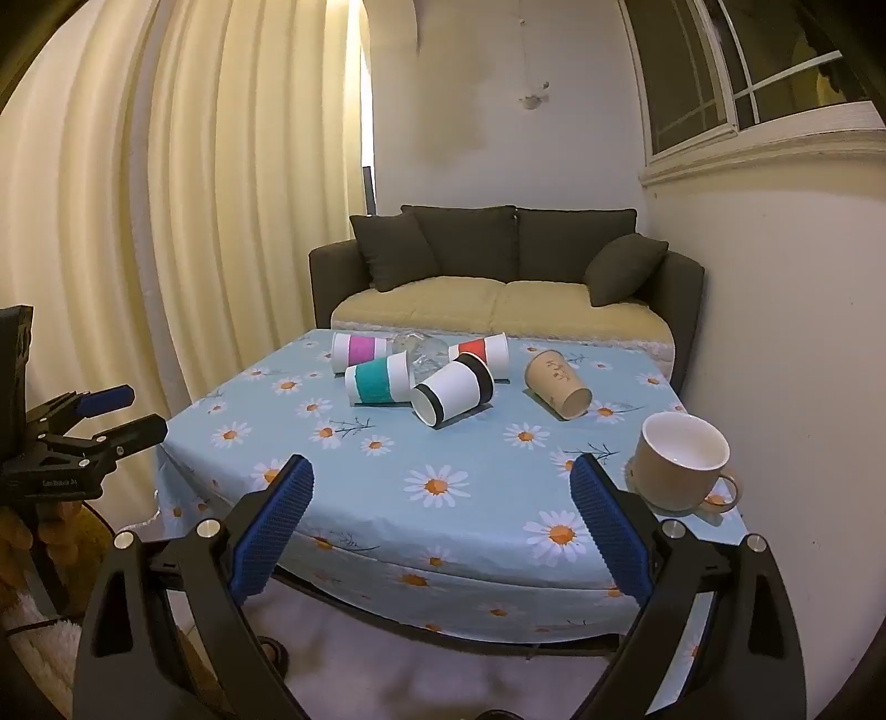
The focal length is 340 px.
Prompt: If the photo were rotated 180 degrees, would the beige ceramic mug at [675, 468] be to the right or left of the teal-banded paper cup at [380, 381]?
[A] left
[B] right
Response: [A] left

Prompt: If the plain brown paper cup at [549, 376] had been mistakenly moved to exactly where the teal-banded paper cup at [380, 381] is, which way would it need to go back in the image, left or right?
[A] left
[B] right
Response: [B] right

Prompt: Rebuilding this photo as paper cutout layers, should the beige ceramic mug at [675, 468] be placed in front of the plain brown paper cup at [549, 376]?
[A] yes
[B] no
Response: [A] yes

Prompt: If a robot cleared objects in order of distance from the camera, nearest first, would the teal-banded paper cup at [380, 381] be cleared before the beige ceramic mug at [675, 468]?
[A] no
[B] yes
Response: [A] no

